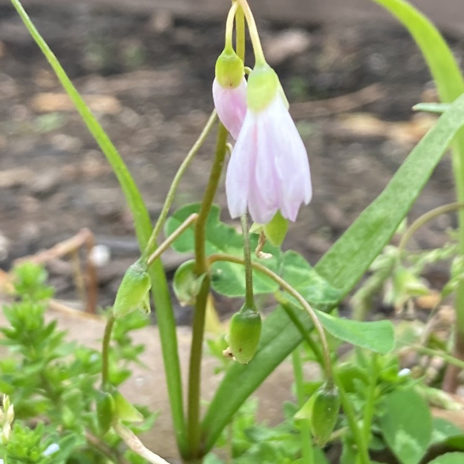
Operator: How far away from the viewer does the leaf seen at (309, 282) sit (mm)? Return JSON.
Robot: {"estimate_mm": 102}
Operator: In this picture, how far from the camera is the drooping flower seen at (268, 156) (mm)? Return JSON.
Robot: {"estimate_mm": 81}
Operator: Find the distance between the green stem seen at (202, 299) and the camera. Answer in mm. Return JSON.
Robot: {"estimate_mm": 99}
